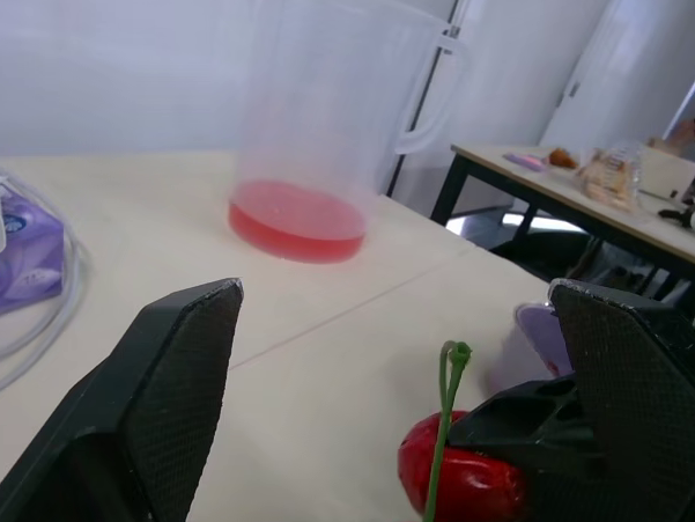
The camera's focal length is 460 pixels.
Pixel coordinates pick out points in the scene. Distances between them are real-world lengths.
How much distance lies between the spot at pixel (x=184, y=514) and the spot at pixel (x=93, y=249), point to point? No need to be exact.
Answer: approximately 0.38 m
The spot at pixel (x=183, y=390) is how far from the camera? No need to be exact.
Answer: approximately 0.07 m
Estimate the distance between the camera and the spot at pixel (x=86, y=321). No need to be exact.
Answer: approximately 0.32 m
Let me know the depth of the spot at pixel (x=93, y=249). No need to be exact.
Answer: approximately 0.39 m
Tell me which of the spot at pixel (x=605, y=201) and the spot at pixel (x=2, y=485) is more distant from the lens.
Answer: the spot at pixel (x=605, y=201)
